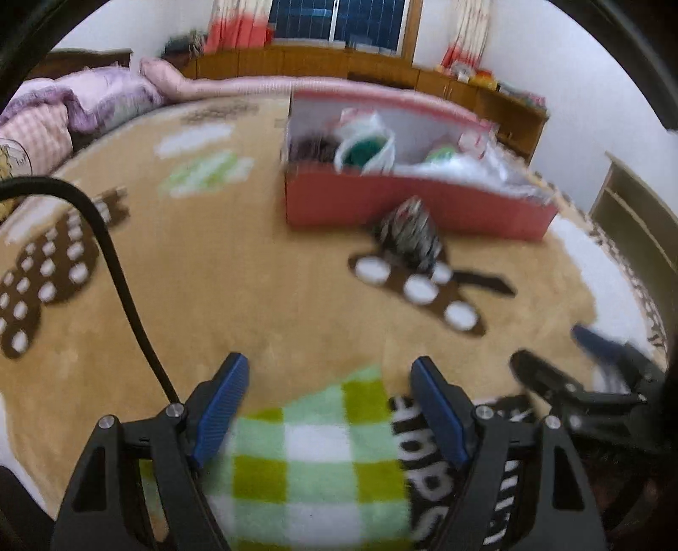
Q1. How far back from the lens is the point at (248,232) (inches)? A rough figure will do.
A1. The depth is 7in.

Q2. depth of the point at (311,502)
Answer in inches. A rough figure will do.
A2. The camera is 3in from the point at (311,502).

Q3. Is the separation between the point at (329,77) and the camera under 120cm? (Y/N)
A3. N

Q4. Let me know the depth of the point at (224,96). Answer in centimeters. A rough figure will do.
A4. Roughly 74cm.

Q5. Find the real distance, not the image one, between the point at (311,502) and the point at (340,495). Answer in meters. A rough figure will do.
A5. approx 0.01m

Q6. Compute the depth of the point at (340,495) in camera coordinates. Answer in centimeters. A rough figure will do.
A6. Maybe 7cm.

